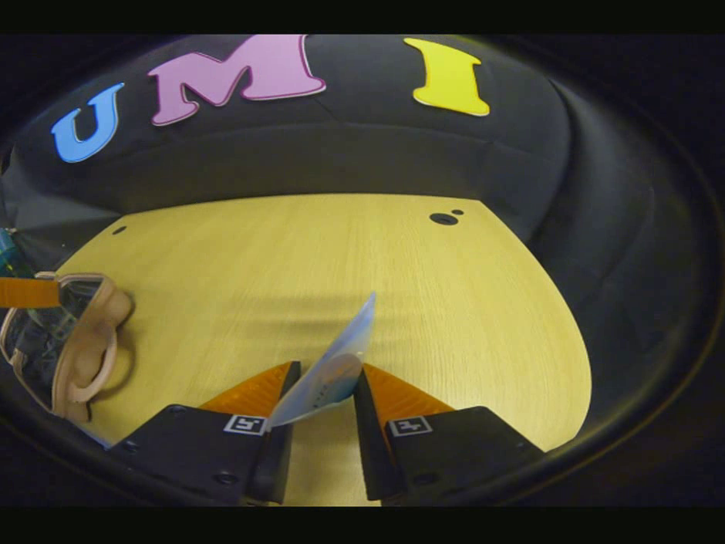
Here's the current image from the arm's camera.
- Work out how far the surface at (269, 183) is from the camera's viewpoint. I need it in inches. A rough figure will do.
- 19 in
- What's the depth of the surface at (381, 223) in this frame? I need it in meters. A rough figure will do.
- 0.39 m
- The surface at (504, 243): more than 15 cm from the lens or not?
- yes
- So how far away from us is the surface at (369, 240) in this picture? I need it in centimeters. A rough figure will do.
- 34 cm
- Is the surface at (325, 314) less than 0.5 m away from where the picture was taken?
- yes
